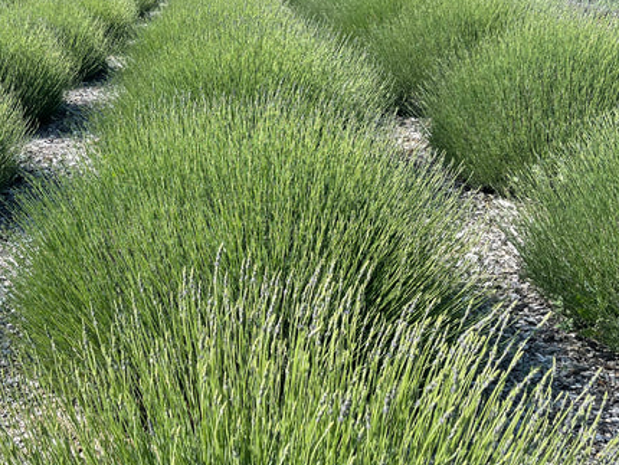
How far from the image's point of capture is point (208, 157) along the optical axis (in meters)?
2.63

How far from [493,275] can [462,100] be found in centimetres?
199

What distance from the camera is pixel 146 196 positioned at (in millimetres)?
2512

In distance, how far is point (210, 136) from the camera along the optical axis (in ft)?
9.38

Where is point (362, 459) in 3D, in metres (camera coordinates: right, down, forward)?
(0.09, 0.41, 1.23)

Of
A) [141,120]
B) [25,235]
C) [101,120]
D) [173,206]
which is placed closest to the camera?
[173,206]

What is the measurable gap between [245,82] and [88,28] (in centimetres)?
454

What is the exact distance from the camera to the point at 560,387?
2722 mm

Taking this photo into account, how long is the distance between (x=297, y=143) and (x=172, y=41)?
10.8 feet

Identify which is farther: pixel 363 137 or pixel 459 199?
pixel 459 199

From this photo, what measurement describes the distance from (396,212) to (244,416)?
1355 millimetres

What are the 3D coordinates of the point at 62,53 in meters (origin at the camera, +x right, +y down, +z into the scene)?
(-2.53, -1.83, 6.71)

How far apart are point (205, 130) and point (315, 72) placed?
1465mm

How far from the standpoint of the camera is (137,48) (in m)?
6.39

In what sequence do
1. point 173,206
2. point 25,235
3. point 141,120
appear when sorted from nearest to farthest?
point 173,206 → point 25,235 → point 141,120

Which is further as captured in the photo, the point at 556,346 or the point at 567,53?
the point at 567,53

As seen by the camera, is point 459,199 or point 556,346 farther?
point 459,199

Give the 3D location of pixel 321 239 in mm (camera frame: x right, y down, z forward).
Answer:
(37, 24, 2264)

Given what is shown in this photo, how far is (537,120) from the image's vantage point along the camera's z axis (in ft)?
14.1

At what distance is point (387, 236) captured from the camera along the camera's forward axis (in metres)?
2.44

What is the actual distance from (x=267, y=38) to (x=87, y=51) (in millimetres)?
4035

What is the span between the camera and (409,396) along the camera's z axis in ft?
4.59

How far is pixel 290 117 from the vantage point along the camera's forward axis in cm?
319
